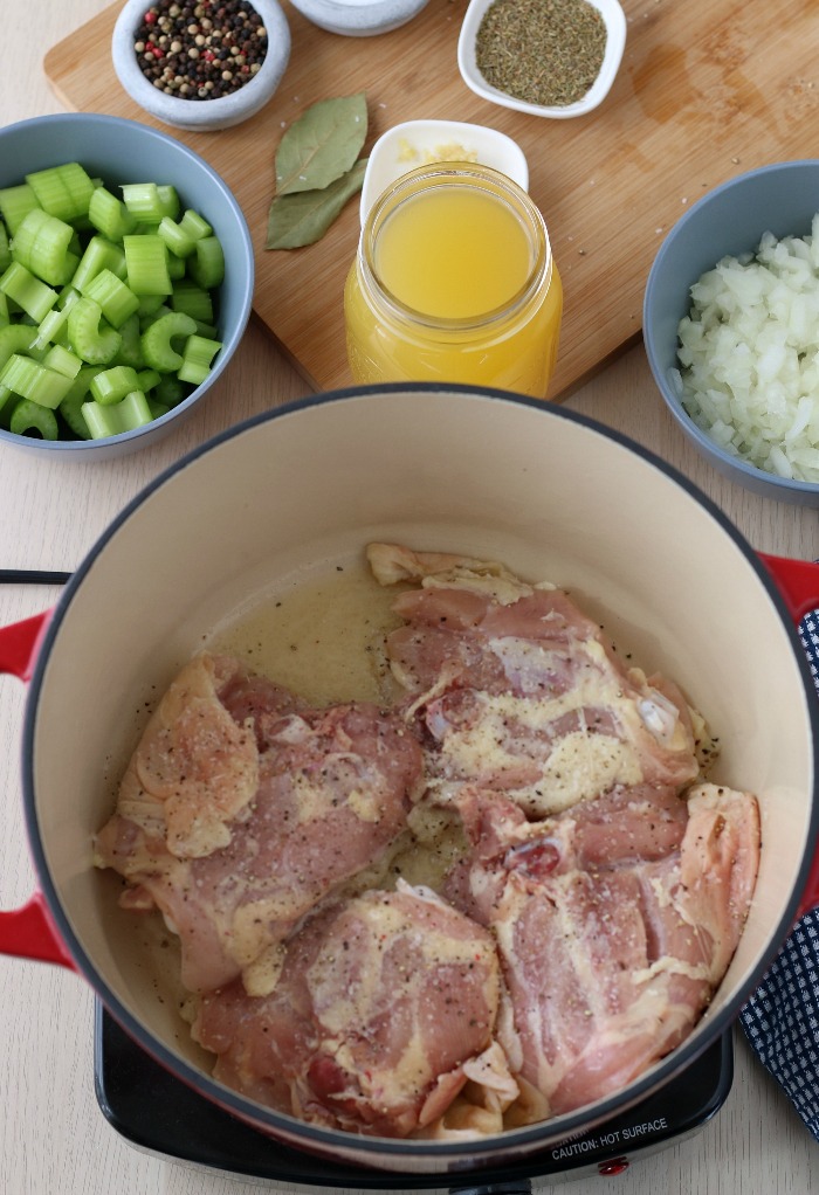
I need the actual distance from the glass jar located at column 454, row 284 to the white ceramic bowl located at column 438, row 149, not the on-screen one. around 8.7 cm
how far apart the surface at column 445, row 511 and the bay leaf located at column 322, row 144 around 17.8 cm
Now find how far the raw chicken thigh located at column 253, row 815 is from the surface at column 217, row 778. around 2.0 cm
